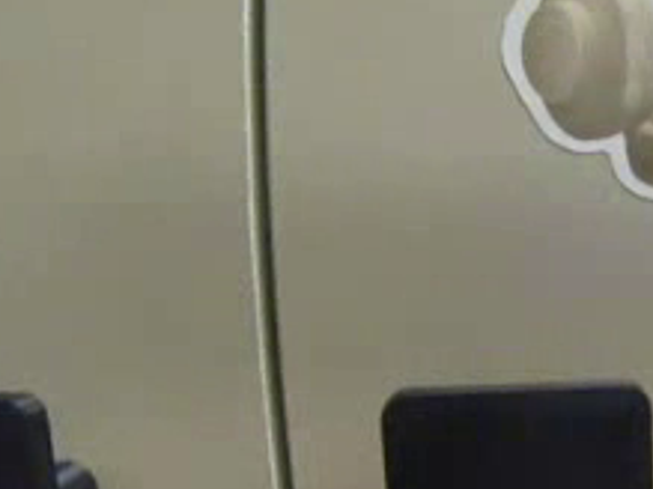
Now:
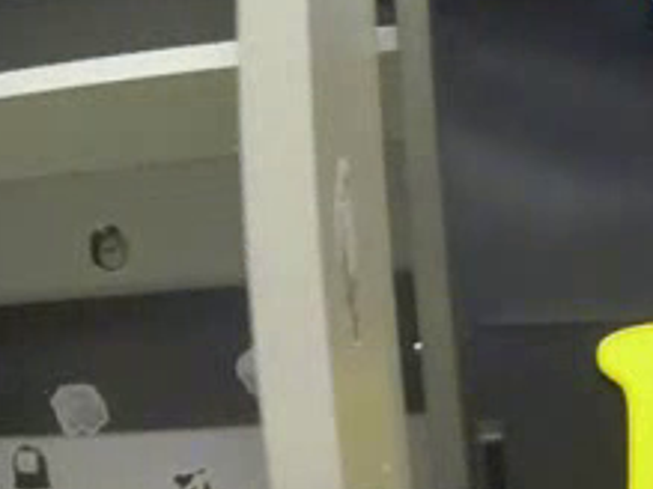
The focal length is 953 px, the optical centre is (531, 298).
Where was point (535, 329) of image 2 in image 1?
out of view
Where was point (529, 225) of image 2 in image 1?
out of view
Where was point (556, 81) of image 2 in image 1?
out of view
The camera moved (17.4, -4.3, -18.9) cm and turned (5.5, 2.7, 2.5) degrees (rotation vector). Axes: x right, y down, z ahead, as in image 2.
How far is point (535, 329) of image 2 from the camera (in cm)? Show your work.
Match in image 1: out of view, so can't triangulate
Depth ≈ 96.4 cm
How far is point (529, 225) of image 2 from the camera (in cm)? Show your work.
Match in image 1: out of view, so can't triangulate
Depth ≈ 96.4 cm
